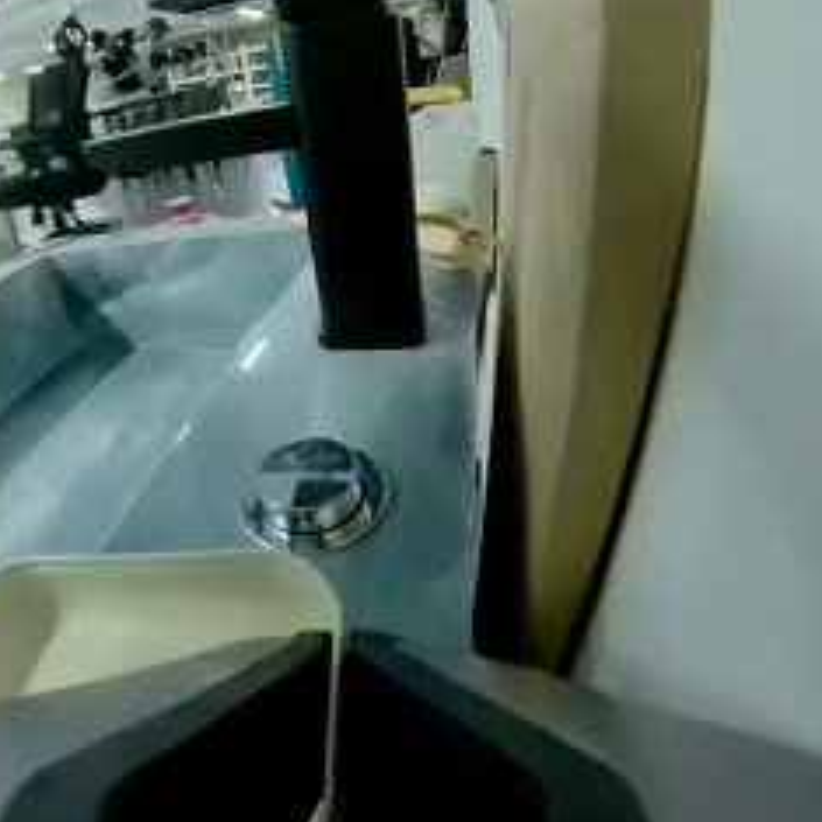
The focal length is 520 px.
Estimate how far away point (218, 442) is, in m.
0.22
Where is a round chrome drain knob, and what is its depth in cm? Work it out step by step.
Pixel: (316, 494)
Edge pixels: (257, 475), (380, 516)
Size in pixels = √((380 - 257)² + (516 - 475)²) = 130 px
Real size ≈ 4.5 cm
Distance = focal length · real size / size in pixels = 520 · 4.5 / 130 = 18.0 cm
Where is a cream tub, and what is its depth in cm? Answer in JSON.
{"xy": [96, 638], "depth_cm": 15.6}
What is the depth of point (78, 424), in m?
0.47
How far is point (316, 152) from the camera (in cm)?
21.9
